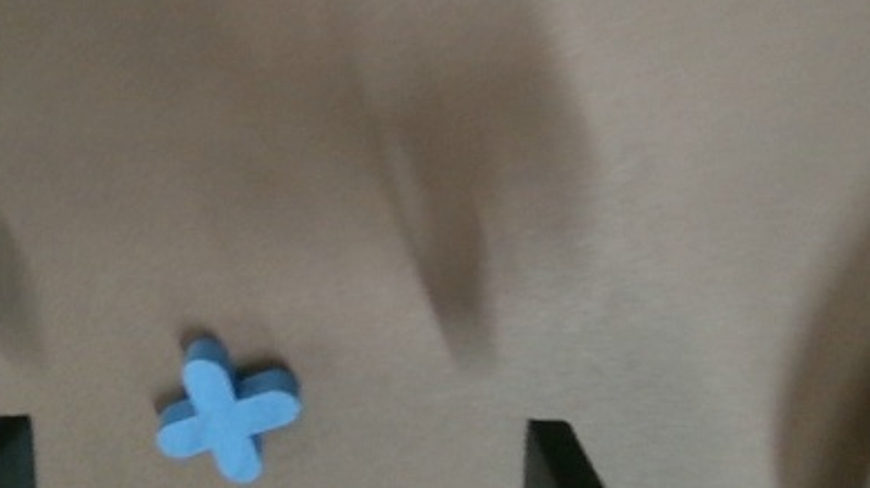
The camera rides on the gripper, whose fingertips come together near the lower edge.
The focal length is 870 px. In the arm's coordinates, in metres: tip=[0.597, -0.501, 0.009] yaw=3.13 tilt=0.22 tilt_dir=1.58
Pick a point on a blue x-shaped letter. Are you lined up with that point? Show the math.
Blue x-shaped letter: pixel (229, 415)
Spot straight below the gripper: (283, 421)
Offset right in the image: about -0.009 m
Offset up in the image: about 0.008 m
Image right, in the arm's axes = (cos(yaw), sin(yaw)) = (cos(3.13), sin(3.13)) = (-1.000, 0.012)
Image up, in the arm's axes = (-sin(yaw), cos(yaw)) = (-0.012, -1.000)
Move = offset right * image right + offset up * image up = -0.009 * (-1.000, 0.012) + 0.008 * (-0.012, -1.000) = (0.009, -0.008) m
Goal = tip + move = (0.597, -0.501) + (0.009, -0.008) = (0.606, -0.509) m
Distance to move = sqrt(0.009^2 + (-0.008)^2) = 0.012 m
Lined up (within 0.02 m)? 0.012 < 0.02, so yes
